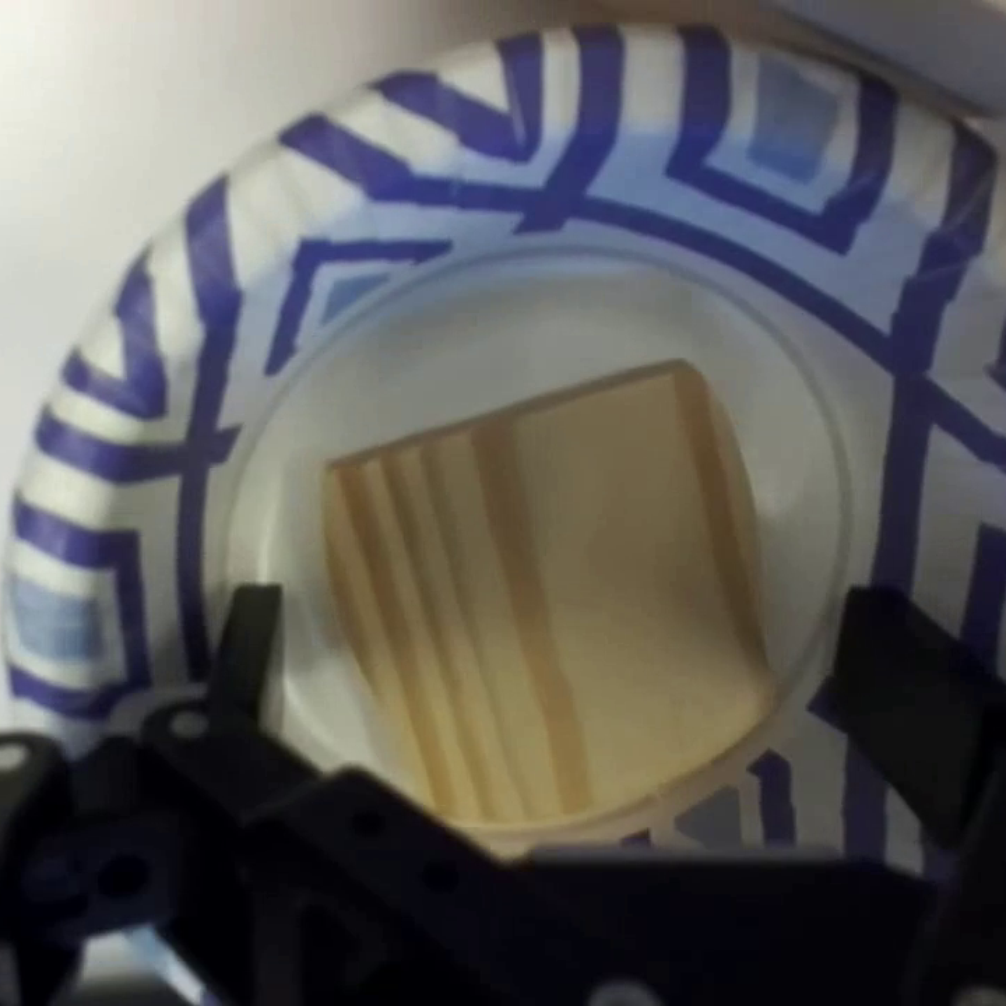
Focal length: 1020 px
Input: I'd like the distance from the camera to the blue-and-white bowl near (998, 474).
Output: 12.9 centimetres
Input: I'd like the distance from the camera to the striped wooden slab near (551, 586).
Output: 15.4 centimetres
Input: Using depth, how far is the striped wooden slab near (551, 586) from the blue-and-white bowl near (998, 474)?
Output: 6.0 centimetres
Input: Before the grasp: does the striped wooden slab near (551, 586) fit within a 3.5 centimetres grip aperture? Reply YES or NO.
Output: NO
